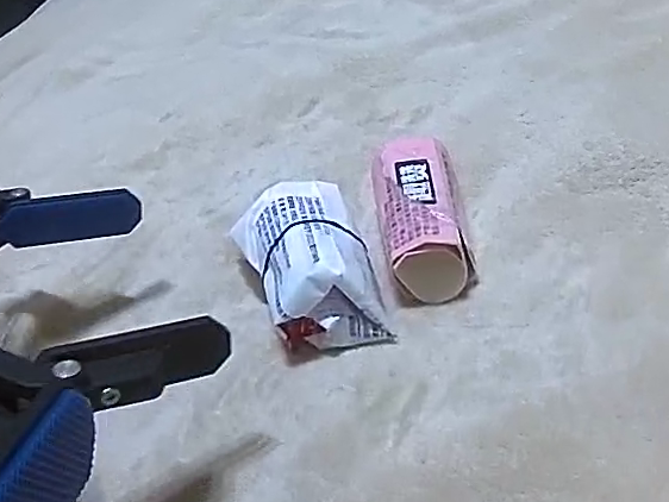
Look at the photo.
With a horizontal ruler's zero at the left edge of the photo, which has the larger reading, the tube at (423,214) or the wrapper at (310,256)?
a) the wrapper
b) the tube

b

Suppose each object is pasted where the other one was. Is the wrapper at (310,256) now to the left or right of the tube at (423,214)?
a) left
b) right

b

